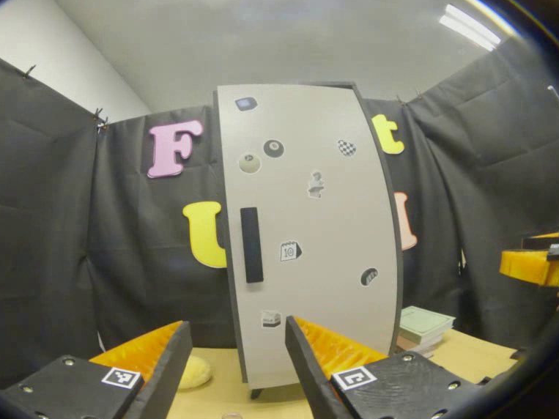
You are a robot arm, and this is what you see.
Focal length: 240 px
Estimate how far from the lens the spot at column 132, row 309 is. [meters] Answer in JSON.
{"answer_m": 0.807}
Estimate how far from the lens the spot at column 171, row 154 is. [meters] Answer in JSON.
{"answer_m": 1.016}
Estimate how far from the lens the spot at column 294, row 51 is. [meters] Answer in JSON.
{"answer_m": 2.053}
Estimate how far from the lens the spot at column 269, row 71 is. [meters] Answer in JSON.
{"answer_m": 2.363}
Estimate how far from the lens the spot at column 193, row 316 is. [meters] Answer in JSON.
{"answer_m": 0.845}
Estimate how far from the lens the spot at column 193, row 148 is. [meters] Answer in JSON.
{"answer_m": 1.045}
